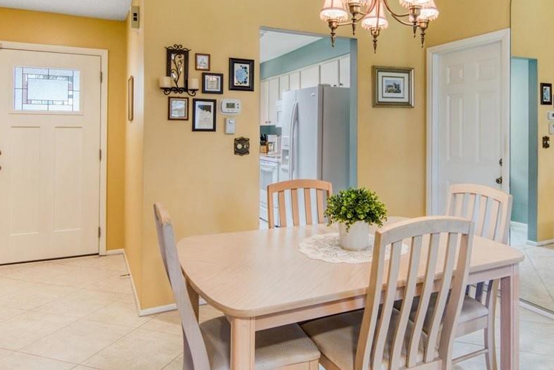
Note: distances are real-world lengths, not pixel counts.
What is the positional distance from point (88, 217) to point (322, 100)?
253 centimetres

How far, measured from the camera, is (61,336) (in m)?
3.05

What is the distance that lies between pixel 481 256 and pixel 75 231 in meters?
3.83

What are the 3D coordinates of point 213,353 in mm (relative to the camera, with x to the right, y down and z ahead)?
(-220, 598, 1821)

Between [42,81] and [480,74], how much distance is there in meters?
3.90

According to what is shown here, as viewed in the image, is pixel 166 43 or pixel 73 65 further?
pixel 73 65

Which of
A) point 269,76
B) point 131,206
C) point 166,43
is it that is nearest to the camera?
point 166,43

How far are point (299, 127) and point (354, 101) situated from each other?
1.15m

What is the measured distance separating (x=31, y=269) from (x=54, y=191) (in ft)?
2.26

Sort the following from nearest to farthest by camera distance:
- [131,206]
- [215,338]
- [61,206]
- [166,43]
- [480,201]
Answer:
[215,338]
[480,201]
[166,43]
[131,206]
[61,206]

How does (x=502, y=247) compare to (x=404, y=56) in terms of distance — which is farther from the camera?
(x=404, y=56)

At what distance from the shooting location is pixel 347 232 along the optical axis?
2108mm

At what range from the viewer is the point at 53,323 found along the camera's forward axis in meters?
3.23

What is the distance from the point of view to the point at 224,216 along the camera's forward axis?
3452 millimetres

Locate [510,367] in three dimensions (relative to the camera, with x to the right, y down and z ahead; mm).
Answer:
(1022, 766, 2012)

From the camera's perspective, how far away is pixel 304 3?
137 inches

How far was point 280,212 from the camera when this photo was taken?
274 cm

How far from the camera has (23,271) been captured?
4259 millimetres

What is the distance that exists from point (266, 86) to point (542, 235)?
5687 millimetres

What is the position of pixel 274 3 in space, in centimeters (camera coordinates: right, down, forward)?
(-1, -144, 338)

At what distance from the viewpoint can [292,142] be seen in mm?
4994

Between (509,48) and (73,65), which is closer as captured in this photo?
(509,48)

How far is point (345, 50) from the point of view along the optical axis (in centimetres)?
487
